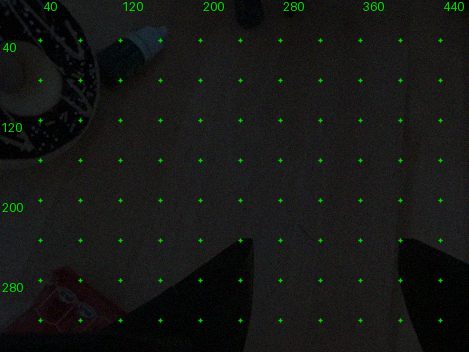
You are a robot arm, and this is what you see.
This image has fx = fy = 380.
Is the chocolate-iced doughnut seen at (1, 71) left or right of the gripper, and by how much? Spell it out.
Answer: Thirteen centimetres left
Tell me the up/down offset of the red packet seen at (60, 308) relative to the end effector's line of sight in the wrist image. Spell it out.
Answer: Four centimetres down
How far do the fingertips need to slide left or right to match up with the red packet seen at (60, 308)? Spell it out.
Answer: Ten centimetres left
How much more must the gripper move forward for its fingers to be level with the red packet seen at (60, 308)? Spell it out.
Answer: Three centimetres
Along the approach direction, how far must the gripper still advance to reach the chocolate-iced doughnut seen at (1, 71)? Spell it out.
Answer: Six centimetres
